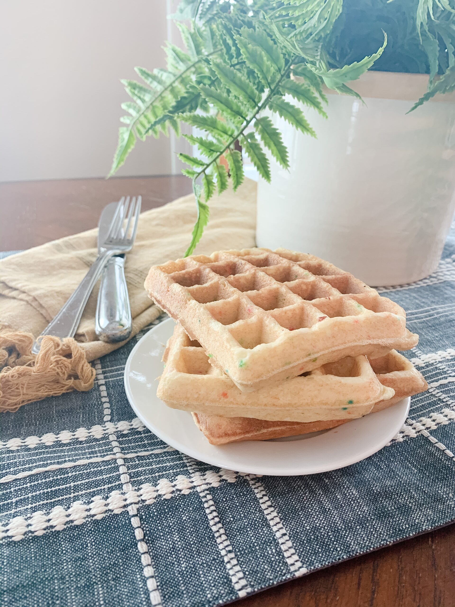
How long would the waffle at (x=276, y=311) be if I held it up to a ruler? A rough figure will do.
16 cm

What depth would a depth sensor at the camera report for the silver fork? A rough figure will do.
44 cm

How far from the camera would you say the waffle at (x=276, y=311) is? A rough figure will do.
32 cm

